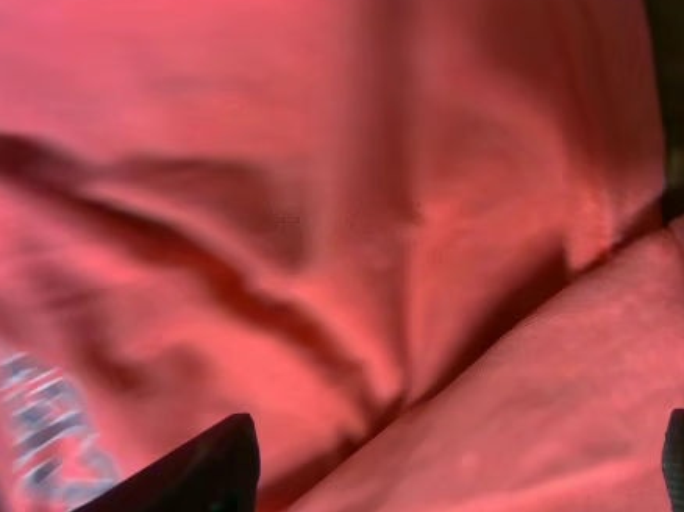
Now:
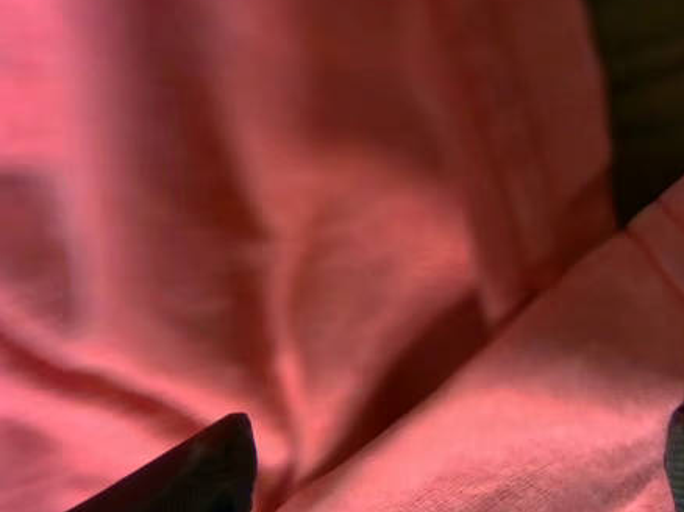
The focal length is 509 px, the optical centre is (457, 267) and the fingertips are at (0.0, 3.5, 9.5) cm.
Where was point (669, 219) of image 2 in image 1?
out of view
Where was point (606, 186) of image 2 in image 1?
[658, 204]
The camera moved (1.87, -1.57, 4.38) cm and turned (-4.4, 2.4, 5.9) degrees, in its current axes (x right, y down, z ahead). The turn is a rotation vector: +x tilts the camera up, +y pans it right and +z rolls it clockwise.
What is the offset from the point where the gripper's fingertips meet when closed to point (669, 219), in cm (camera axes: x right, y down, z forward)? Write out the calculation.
Same point in image 1: out of view, so can't triangulate
Estimated depth ≈ 8.4 cm
Right of the camera = (x - centre x) · depth / focal length = (669 - 457) · 8.4 / 509 = 3.5 cm
Down from the camera = (y - centre y) · depth / focal length = (219 - 267) · 8.4 / 509 = -0.8 cm
From the fingertips = (right, down, depth) - fingertips = (3.5, -0.8, 8.4) - (0.0, 3.5, 9.5) = (3.5, -4.3, -1.1) cm
Between the fingers? no
